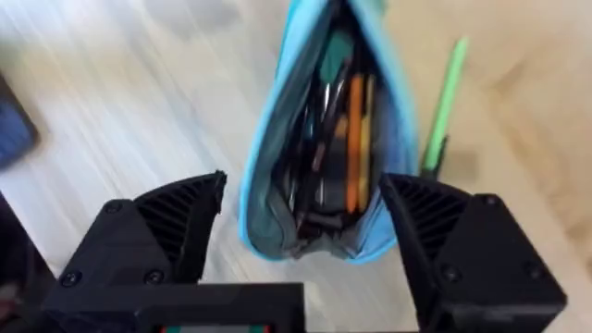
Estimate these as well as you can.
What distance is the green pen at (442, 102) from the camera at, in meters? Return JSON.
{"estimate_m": 0.300}

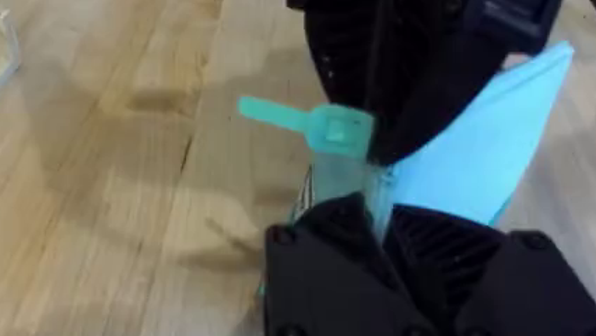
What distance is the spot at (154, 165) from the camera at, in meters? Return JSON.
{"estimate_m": 0.299}

